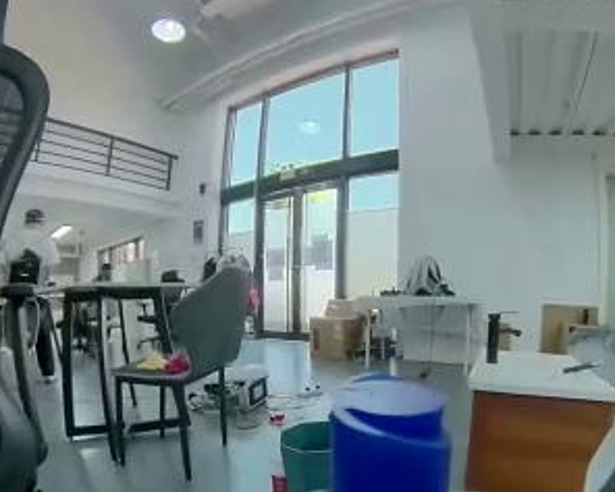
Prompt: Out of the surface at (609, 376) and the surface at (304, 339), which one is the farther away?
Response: the surface at (304, 339)

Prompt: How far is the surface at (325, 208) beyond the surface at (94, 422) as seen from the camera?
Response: around 3.35 metres

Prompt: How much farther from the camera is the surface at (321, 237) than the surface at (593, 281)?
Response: around 2.31 metres

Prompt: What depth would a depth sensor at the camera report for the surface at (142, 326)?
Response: around 4.68 metres

